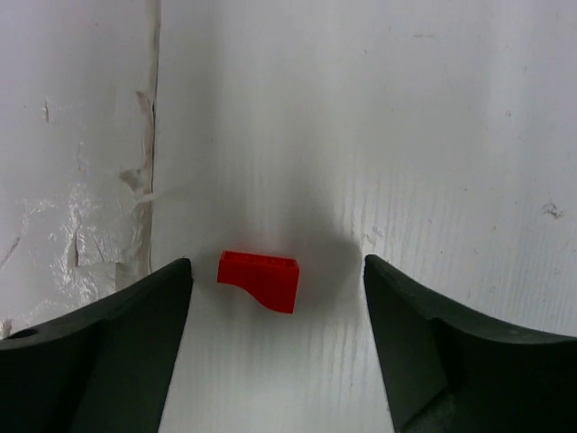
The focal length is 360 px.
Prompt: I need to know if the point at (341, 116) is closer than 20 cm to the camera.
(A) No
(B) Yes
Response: (B)

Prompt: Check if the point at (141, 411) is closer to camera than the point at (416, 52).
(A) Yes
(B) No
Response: (A)

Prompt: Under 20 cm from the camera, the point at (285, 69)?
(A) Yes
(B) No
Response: (A)

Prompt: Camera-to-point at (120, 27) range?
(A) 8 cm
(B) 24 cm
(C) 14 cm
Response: (C)

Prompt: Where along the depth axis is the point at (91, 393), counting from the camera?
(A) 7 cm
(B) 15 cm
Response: (A)

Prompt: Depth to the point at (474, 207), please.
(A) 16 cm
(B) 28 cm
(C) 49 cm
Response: (A)

